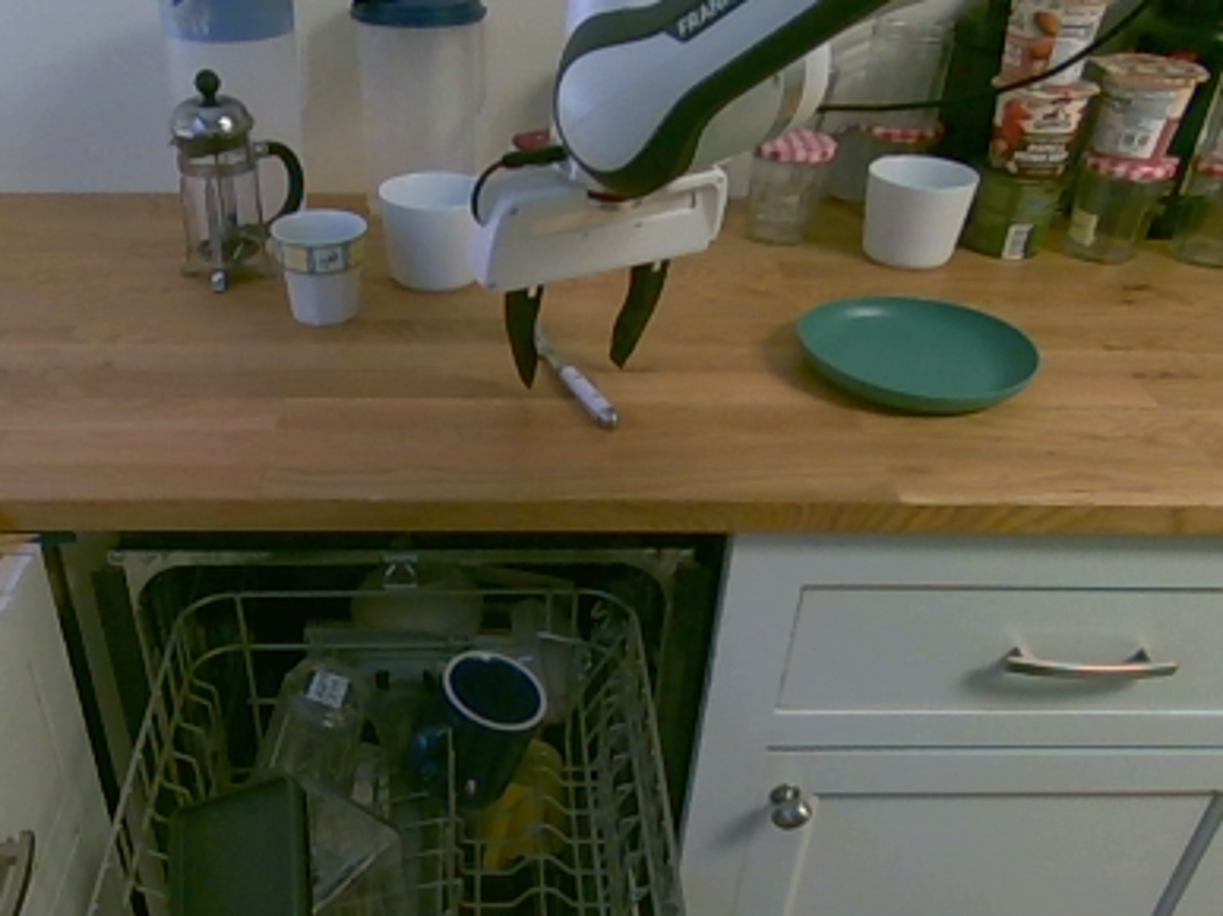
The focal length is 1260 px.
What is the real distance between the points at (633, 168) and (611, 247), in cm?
20.6
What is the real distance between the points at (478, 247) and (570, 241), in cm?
6.7
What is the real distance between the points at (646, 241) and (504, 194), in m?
0.129
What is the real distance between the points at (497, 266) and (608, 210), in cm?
9.0
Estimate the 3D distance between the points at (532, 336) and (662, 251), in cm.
11.3
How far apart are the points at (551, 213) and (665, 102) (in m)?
0.201
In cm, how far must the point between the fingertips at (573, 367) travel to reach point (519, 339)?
6.8
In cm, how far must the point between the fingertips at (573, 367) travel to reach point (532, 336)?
6.9
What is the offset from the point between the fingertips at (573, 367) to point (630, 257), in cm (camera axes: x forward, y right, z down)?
-8.1, 3.3, -6.4
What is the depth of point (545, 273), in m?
0.893
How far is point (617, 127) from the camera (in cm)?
68.6
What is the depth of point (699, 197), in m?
0.906
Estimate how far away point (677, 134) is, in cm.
67.5
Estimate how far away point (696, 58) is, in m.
0.645
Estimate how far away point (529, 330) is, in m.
0.934
